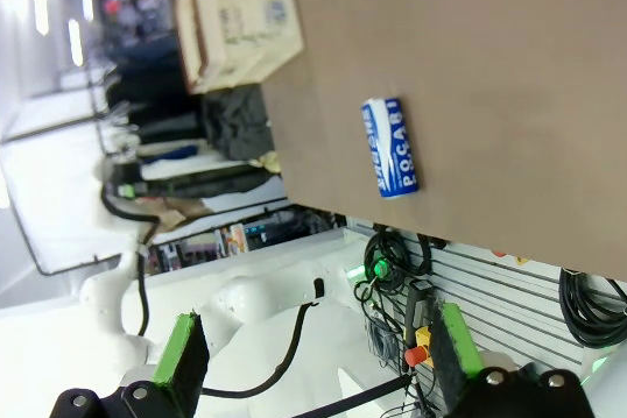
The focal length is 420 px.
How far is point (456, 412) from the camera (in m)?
0.086
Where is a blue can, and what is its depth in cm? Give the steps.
Pixel: (391, 147)
Endpoints: (379, 100), (400, 195)
Size in the image = √((400 − 379)² + (195 − 100)²) = 97 px
Actual size ≈ 12.8 cm
Distance from the camera = focal length × actual size ÷ size in the image = 420 × 12.8 ÷ 97 = 55.4 cm
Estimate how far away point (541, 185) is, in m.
0.362
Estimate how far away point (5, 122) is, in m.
2.035
